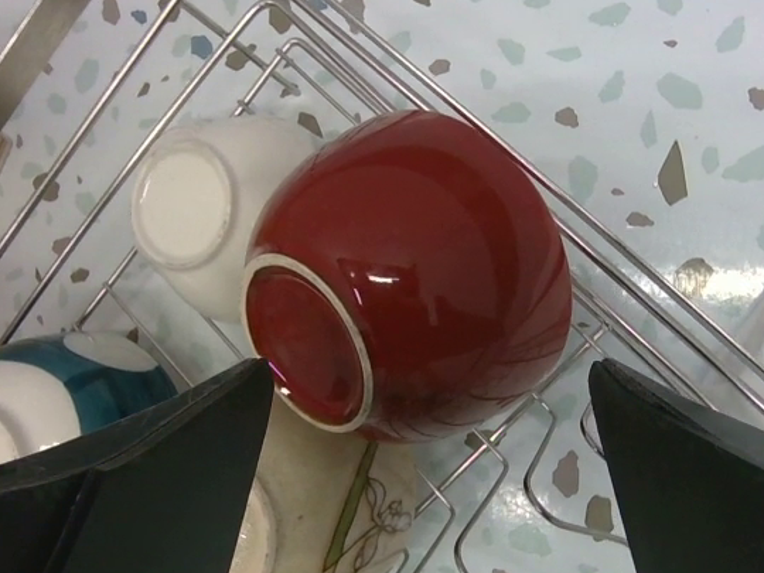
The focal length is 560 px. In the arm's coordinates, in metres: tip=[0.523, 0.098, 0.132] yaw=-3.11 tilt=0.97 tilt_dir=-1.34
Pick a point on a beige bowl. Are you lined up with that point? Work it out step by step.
Beige bowl: at (331, 501)
Spot straight below the gripper: (434, 371)
Gap right in the picture ≈ -0.046 m
Gap up in the picture ≈ -0.048 m
Picture right, in the arm's axes = (cos(yaw), sin(yaw)) = (cos(-3.11), sin(-3.11)) = (-1.000, -0.032)
Picture up, in the arm's axes = (-sin(yaw), cos(yaw)) = (0.032, -1.000)
Move = gap right · picture right + gap up · picture up = -0.046 · (-1.000, -0.032) + (-0.048) · (0.032, -1.000) = (0.044, 0.049) m
New position = tip + move = (0.523, 0.098) + (0.044, 0.049) = (0.567, 0.147) m
Distance to move = √(0.044² + 0.049²) = 0.066 m
Lined up (within 0.02 m)? 0.066 ≥ 0.02, so no
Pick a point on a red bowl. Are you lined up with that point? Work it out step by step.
Red bowl: at (408, 290)
Spot straight below the gripper: (434, 371)
Gap right in the picture ≈ -0.003 m
Gap up in the picture ≈ 0.022 m
Picture right, in the arm's axes = (cos(yaw), sin(yaw)) = (cos(-3.11), sin(-3.11)) = (-1.000, -0.032)
Picture up, in the arm's axes = (-sin(yaw), cos(yaw)) = (0.032, -1.000)
Move = gap right · picture right + gap up · picture up = -0.003 · (-1.000, -0.032) + 0.022 · (0.032, -1.000) = (0.004, -0.022) m
New position = tip + move = (0.523, 0.098) + (0.004, -0.022) = (0.527, 0.076) m
Distance to move = √(0.004² + (-0.022)²) = 0.022 m
Lined up (within 0.02 m)? 0.022 ≥ 0.02, so no
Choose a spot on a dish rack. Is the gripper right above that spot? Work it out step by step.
Dish rack: at (634, 317)
Spot straight below the gripper: (434, 371)
Gap right in the picture ≈ 0.061 m
Gap up in the picture ≈ 0.019 m
Picture right, in the arm's axes = (cos(yaw), sin(yaw)) = (cos(-3.11), sin(-3.11)) = (-1.000, -0.032)
Picture up, in the arm's axes = (-sin(yaw), cos(yaw)) = (0.032, -1.000)
Move = gap right · picture right + gap up · picture up = 0.061 · (-1.000, -0.032) + 0.019 · (0.032, -1.000) = (-0.060, -0.021) m
New position = tip + move = (0.523, 0.098) + (-0.060, -0.021) = (0.463, 0.077) m
Distance to move = √((-0.060)² + (-0.021)²) = 0.064 m
Lined up (within 0.02 m)? 0.064 ≥ 0.02, so no
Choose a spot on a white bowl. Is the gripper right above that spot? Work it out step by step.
White bowl: at (210, 176)
Spot straight below the gripper: (434, 371)
Gap right in the picture ≈ -0.103 m
Gap up in the picture ≈ 0.074 m
Picture right, in the arm's axes = (cos(yaw), sin(yaw)) = (cos(-3.11), sin(-3.11)) = (-1.000, -0.032)
Picture up, in the arm's axes = (-sin(yaw), cos(yaw)) = (0.032, -1.000)
Move = gap right · picture right + gap up · picture up = -0.103 · (-1.000, -0.032) + 0.074 · (0.032, -1.000) = (0.105, -0.071) m
New position = tip + move = (0.523, 0.098) + (0.105, -0.071) = (0.628, 0.027) m
Distance to move = √(0.105² + (-0.071)²) = 0.127 m
Lined up (within 0.02 m)? 0.127 ≥ 0.02, so no
